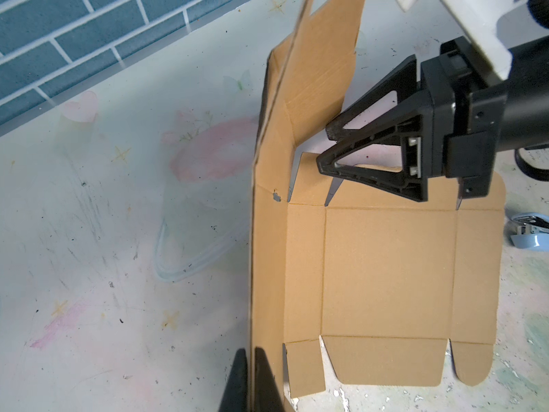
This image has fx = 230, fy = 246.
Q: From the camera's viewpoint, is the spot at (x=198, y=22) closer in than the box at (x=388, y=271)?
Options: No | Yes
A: No
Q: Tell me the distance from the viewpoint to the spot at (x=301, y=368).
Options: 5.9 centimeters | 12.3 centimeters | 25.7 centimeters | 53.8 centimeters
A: 25.7 centimeters
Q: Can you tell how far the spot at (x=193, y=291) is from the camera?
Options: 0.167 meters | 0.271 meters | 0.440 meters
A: 0.271 meters
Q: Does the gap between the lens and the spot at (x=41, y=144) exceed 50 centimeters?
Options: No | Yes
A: No
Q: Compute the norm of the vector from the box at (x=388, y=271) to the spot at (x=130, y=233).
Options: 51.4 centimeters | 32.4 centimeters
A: 32.4 centimeters
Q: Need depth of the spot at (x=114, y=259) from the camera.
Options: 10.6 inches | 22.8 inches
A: 10.6 inches
